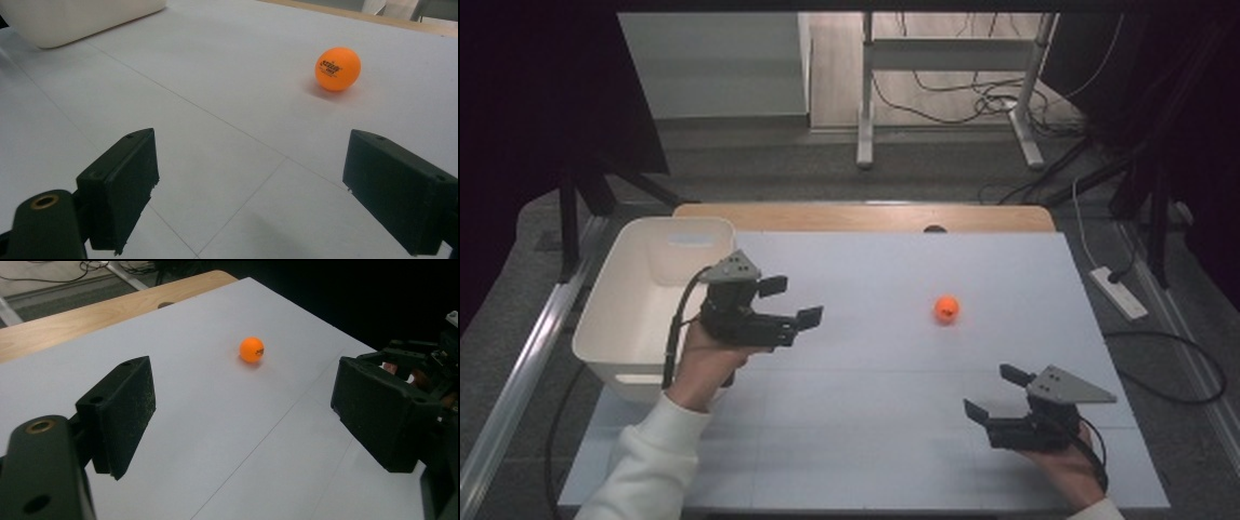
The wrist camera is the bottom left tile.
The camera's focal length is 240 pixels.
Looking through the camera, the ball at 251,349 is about 366mm away.
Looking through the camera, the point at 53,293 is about 1498mm away.
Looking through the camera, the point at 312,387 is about 387mm away.
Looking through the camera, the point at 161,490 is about 235mm away.
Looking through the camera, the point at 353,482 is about 289mm away.
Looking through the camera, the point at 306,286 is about 1160mm away.
